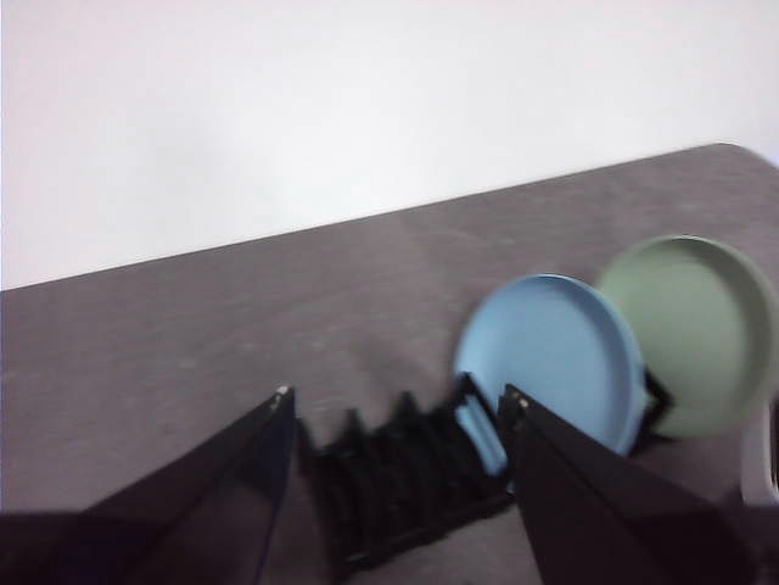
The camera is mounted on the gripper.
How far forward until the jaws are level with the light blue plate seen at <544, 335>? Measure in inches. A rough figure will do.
Roughly 15 inches ahead of the tips.
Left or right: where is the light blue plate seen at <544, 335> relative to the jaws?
Hmm, right.
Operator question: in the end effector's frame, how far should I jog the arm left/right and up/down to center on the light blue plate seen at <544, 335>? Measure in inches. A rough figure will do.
Go 6 inches to the right and 6 inches down.
